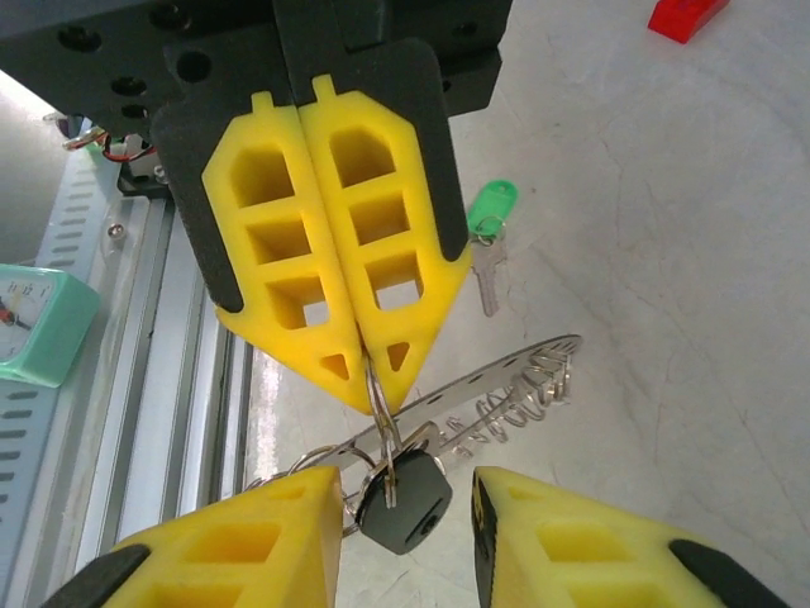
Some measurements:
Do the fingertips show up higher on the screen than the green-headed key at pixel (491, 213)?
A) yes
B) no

B

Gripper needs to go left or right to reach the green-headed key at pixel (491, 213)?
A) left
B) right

B

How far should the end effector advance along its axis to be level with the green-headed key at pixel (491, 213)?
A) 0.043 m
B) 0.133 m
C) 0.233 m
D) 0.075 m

C

